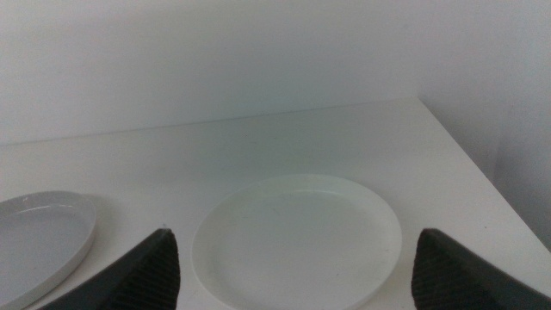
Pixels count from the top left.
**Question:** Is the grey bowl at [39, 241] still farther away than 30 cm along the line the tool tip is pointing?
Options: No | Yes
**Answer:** No

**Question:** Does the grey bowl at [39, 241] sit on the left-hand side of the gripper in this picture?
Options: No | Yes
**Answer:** Yes

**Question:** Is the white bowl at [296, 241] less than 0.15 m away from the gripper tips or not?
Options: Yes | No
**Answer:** No

